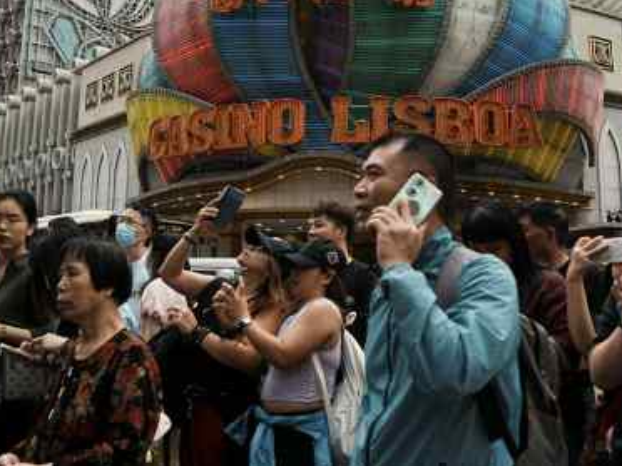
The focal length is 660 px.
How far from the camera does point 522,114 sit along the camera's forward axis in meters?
21.2

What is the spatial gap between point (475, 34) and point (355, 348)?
20.2 metres

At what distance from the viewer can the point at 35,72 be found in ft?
159

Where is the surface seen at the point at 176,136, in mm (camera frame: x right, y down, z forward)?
(-4486, -3235, 22146)

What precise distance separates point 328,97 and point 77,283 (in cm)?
2003

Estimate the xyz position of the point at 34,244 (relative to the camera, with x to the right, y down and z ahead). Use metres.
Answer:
(-1.53, 0.06, 3.71)

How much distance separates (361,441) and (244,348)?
1475mm

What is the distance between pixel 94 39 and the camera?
50.9 metres

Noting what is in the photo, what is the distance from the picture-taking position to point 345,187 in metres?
21.9

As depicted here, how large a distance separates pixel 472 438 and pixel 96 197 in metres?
29.8

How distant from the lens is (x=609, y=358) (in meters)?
2.25

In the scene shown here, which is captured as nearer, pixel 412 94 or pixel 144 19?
pixel 412 94

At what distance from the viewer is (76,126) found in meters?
33.3

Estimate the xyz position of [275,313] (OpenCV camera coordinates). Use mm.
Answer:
(-197, 440, 3648)

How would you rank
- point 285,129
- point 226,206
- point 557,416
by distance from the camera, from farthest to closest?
point 285,129 > point 226,206 > point 557,416

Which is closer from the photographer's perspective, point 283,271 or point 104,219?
point 283,271

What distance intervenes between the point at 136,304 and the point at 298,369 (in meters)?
2.19

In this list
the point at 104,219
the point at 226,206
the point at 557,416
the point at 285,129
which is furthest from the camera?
the point at 285,129

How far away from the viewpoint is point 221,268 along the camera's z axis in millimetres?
10102

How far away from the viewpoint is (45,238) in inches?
143

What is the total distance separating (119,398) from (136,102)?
2302cm

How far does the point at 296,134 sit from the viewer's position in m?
20.6

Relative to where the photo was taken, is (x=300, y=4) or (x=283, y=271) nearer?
(x=283, y=271)
